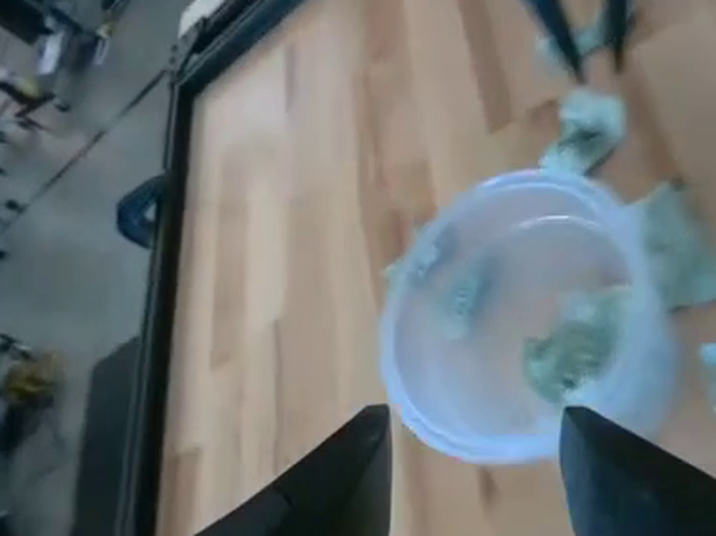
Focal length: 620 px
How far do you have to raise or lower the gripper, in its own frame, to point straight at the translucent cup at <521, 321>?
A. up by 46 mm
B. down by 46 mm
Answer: B.
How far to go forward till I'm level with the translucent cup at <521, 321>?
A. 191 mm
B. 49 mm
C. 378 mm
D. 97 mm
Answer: A.
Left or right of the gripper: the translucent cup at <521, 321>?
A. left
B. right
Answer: B.
